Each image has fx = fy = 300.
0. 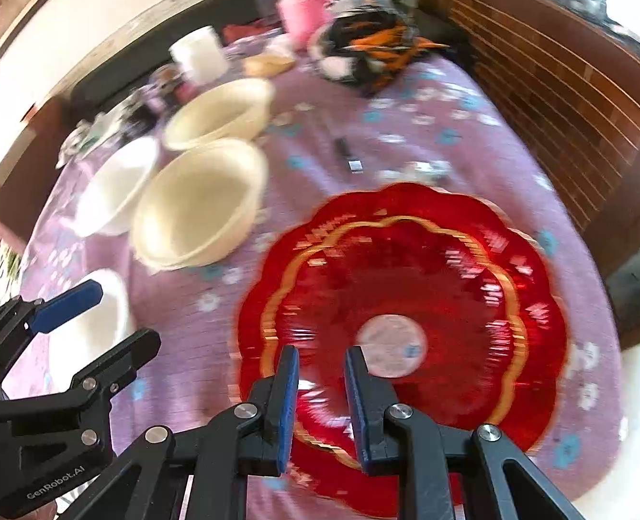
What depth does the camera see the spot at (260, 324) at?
0.185 metres
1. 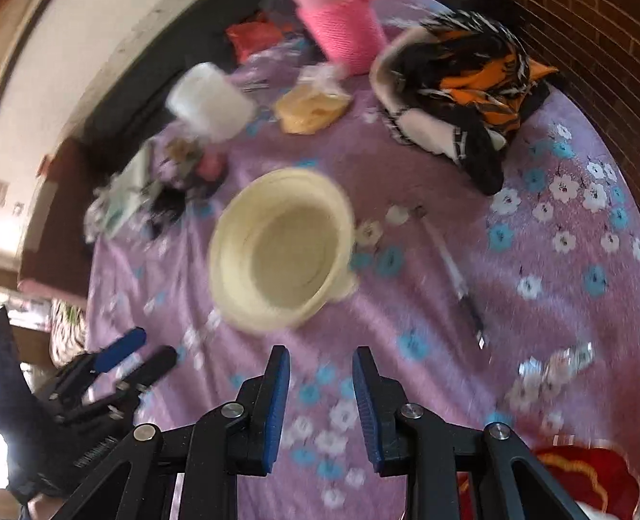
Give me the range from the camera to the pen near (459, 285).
0.205 metres
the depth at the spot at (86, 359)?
0.177 metres
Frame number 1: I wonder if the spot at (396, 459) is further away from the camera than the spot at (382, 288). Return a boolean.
false
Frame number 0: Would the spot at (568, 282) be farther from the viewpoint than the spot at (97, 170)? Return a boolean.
false
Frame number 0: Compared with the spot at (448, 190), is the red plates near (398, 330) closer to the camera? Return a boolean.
true
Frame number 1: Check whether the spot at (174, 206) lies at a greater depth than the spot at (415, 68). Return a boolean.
true
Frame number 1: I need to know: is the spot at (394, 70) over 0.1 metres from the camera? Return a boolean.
true
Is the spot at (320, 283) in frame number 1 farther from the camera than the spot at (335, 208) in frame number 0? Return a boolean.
true
